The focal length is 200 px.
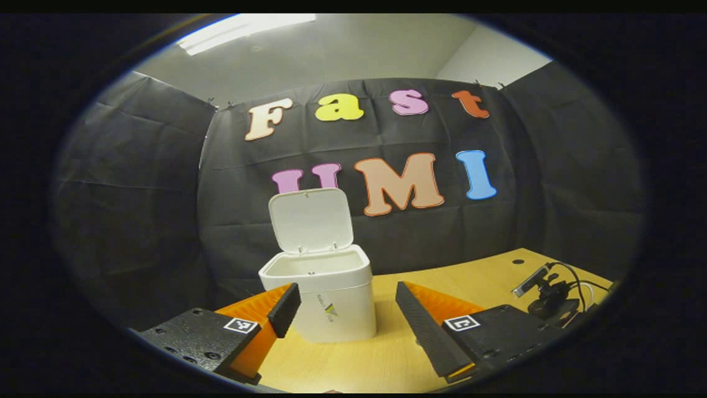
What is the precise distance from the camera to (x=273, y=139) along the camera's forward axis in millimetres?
825

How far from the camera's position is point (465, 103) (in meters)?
0.75

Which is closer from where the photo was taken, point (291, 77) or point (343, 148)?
point (343, 148)

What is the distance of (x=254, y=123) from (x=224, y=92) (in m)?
1.35

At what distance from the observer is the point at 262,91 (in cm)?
146.0

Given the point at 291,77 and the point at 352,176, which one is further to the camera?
the point at 291,77

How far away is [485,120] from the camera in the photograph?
732mm

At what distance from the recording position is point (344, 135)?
0.81 metres

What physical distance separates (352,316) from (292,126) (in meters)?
0.87

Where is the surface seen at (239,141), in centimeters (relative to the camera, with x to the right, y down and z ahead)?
(-57.5, -33.9, 83.0)

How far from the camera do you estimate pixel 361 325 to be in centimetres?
33.2

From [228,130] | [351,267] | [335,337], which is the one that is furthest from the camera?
[228,130]

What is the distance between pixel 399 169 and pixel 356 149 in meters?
0.20

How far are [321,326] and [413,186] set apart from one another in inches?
26.17

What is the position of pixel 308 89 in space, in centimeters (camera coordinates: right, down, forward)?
(-23.4, -66.5, 86.4)

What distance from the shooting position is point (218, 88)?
1.42 metres

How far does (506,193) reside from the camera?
0.74m
